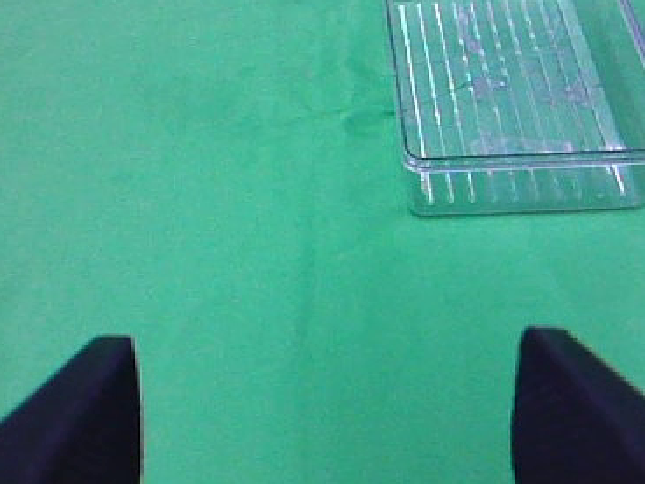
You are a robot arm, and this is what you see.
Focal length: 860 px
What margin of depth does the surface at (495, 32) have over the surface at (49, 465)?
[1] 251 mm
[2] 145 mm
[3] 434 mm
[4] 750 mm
[3] 434 mm
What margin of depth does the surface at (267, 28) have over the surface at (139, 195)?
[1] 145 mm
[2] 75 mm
[2] 75 mm
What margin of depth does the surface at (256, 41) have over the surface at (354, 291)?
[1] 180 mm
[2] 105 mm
[2] 105 mm
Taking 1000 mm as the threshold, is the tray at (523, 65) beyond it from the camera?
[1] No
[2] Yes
[1] No
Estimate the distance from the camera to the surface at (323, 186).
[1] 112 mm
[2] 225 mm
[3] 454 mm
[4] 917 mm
[3] 454 mm
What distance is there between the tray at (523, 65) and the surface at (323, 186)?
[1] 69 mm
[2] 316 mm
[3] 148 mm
[3] 148 mm
